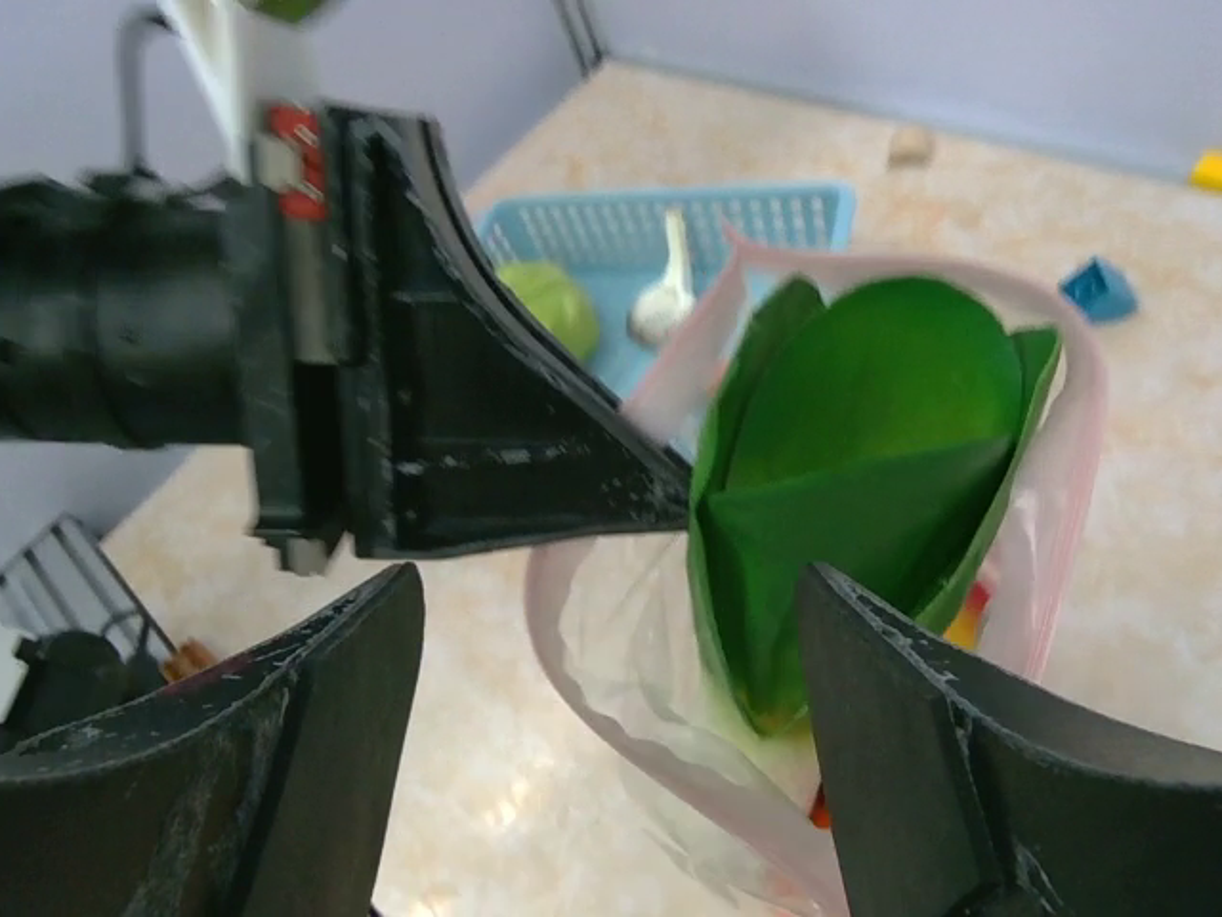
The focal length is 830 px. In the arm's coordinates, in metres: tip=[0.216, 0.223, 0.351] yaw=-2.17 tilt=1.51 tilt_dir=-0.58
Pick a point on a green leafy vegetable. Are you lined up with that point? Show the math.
Green leafy vegetable: pixel (869, 425)
Going straight down, the gripper lands at: (808, 893)
Gap right in the picture ≈ 0.054 m
Gap up in the picture ≈ 0.056 m
Picture right, in the arm's axes = (cos(yaw), sin(yaw)) = (cos(-2.17), sin(-2.17)) = (-0.564, -0.826)
Picture up, in the arm's axes = (-sin(yaw), cos(yaw)) = (0.826, -0.564)
Move = gap right × picture right + gap up × picture up = 0.054 × (-0.564, -0.826) + 0.056 × (0.826, -0.564) = (0.016, -0.076) m
Goal = tip + move = (0.216, 0.223) + (0.016, -0.076) = (0.232, 0.147) m
Distance to move = √(0.016² + (-0.076)²) = 0.078 m
Lined up (within 0.02 m)? 0.078 ≥ 0.02, so no
